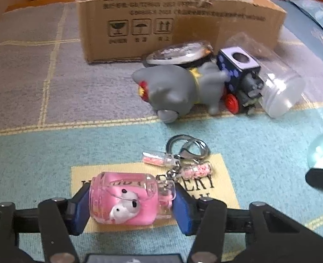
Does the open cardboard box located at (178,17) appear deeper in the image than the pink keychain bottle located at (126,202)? Yes
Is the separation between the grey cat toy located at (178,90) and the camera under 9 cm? No
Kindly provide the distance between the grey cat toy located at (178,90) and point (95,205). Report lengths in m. I'd say 0.102 m.
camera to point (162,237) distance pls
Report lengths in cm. Its depth is about 14.7 cm.
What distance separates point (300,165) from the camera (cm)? I'd estimate 19.9 cm.
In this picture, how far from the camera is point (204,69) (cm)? Estimated at 20.1 cm.
